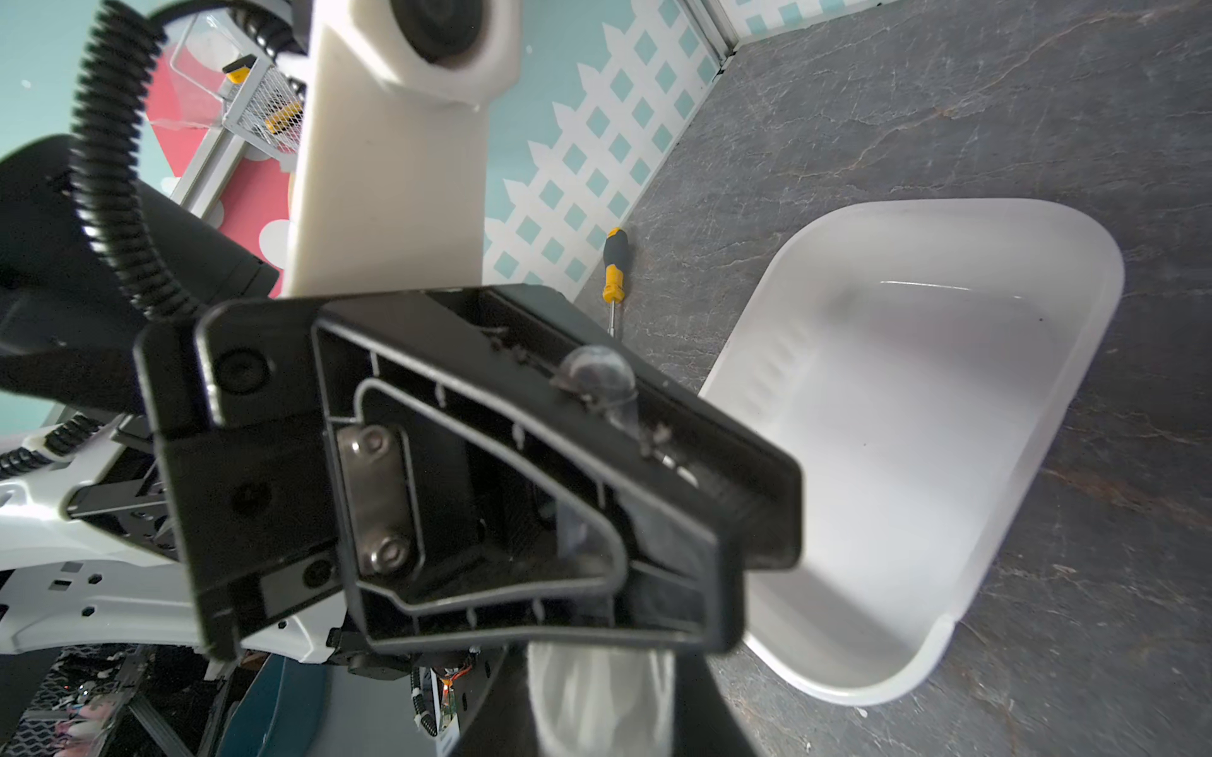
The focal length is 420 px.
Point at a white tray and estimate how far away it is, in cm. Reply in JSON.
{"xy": [911, 348], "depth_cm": 27.3}
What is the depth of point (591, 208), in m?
0.68
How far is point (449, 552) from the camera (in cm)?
8.7
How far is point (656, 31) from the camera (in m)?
0.62
